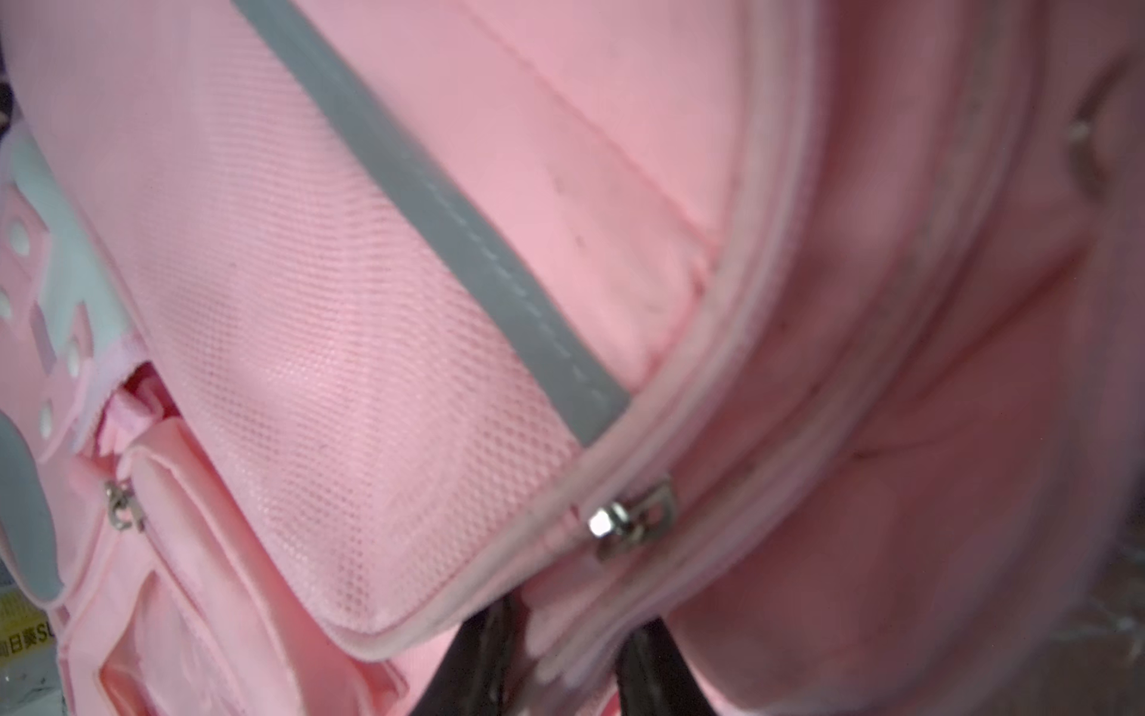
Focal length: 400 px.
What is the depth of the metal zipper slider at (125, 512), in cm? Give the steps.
Real span ≈ 1.6 cm
Opposite edges: (122, 484), (127, 529)
Apparent span = √((127 − 122)² + (529 − 484)²) = 45 px
Distance = focal length × real span / apparent span = 400 × 1.6 / 45 = 14.2 cm
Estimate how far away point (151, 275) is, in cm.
10.8
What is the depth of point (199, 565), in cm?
11.8
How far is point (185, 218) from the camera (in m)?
0.102
